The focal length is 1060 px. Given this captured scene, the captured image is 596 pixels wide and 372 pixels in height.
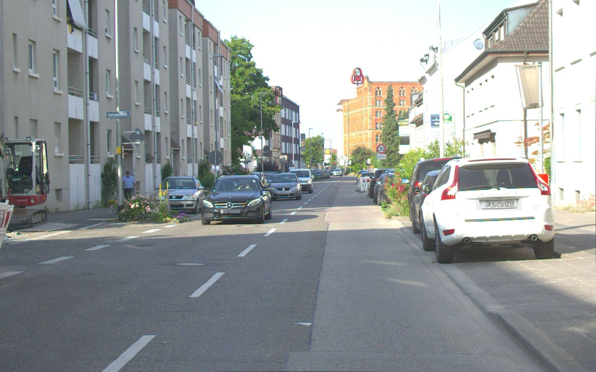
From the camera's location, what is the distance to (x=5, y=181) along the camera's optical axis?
100 ft

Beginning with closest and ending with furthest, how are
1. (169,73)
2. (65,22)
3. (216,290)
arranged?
(216,290) < (65,22) < (169,73)

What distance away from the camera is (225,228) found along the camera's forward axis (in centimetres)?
2760

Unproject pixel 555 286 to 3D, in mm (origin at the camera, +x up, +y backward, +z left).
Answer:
(-1271, -13034, -3176)

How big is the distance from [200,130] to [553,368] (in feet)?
225

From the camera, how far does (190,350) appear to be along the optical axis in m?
8.93

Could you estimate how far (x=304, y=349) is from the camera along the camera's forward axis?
29.5 feet

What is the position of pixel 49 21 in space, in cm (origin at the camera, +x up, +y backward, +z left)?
(570, -3805, 882)

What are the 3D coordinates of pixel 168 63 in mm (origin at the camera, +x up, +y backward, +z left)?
(7034, -63107, 7575)

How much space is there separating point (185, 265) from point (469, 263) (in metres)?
4.57

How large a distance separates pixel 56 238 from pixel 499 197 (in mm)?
12480

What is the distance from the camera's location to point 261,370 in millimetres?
7965

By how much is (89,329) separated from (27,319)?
117 centimetres

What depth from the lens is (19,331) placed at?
10.0m

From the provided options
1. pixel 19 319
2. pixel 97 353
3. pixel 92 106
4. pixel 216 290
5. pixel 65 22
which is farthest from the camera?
pixel 92 106

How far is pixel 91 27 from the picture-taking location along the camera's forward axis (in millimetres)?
44486

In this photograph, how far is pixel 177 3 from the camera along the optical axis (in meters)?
66.0

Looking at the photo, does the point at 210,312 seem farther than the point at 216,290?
No

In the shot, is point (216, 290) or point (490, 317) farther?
point (216, 290)

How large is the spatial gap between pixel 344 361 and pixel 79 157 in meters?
34.9

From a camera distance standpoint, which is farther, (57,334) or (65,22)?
(65,22)

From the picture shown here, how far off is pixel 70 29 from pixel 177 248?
22.4 meters

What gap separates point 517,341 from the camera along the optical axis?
31.0 feet
